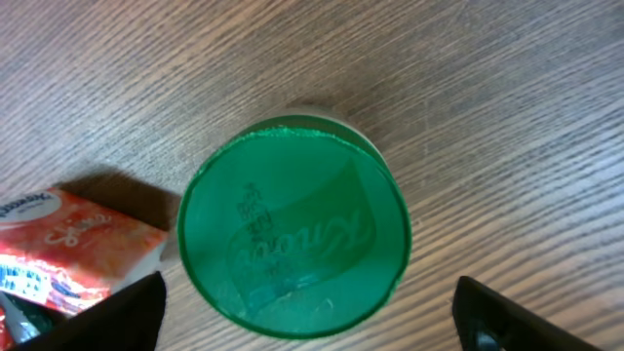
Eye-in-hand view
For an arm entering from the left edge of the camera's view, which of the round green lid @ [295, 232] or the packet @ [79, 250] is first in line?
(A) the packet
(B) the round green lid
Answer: (A)
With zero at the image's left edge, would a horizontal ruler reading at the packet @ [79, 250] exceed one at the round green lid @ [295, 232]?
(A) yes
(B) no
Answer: (B)
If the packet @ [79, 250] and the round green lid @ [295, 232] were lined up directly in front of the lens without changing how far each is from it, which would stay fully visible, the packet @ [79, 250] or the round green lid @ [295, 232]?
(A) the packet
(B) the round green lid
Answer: (B)
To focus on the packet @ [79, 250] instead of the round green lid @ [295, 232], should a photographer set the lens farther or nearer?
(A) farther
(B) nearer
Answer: (A)
